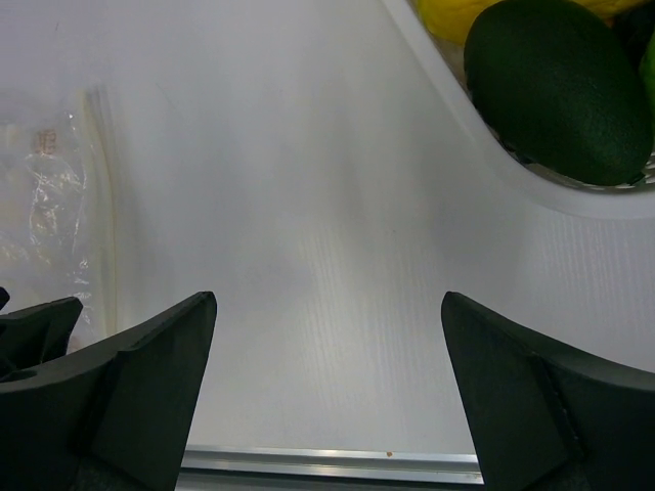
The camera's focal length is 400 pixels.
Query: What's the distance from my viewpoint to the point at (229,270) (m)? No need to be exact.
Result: 0.33
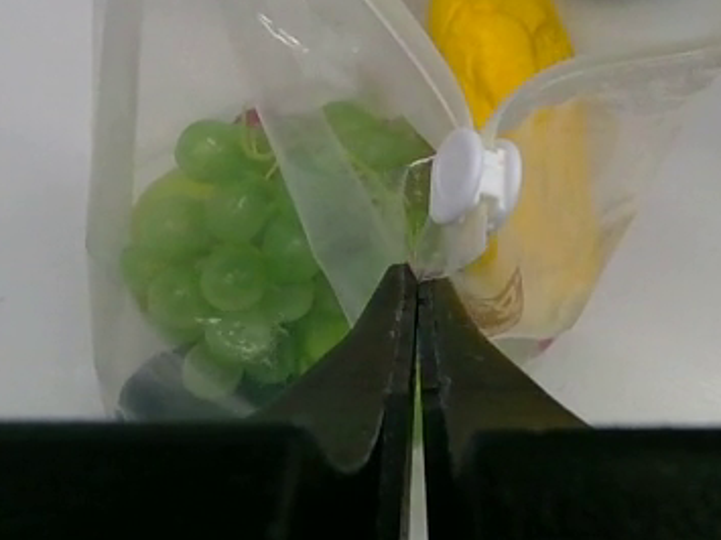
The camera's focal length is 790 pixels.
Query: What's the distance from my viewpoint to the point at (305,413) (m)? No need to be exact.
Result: 0.08
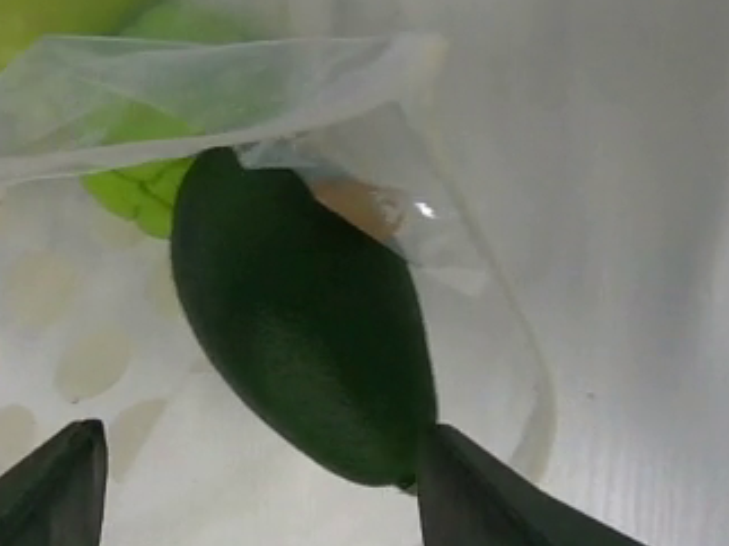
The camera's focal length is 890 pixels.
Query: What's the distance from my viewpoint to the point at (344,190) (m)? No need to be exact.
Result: 0.22
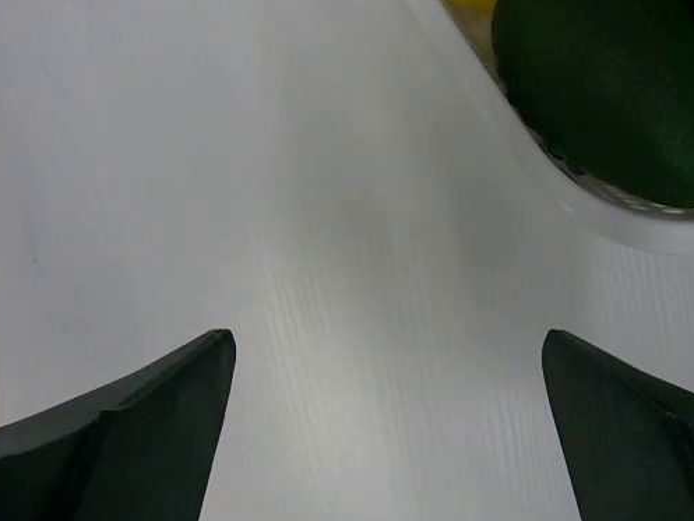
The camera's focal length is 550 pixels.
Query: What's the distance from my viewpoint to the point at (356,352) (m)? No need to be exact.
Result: 0.29
